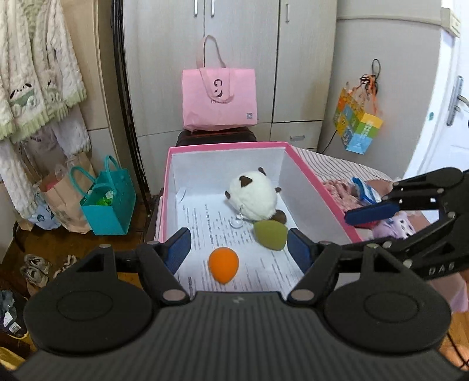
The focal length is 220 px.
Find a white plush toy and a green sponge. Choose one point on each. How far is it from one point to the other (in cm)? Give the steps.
White plush toy: at (251, 193), depth ~ 33.5 cm
Green sponge: at (271, 233), depth ~ 31.0 cm
Gap in the image plane ~ 6.3 cm
Depth gap = 33.5 - 31.0 = 2.5 cm
Distance = sqrt(gap in the image plane**2 + depth gap**2) = sqrt(6.3**2 + 2.5**2) = 6.8 cm
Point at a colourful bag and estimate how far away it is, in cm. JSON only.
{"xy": [357, 126], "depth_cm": 77.7}
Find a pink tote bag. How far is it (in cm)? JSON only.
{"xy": [219, 98], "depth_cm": 86.8}
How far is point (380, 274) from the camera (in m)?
0.063
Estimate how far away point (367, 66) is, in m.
0.785
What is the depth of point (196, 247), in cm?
31.5
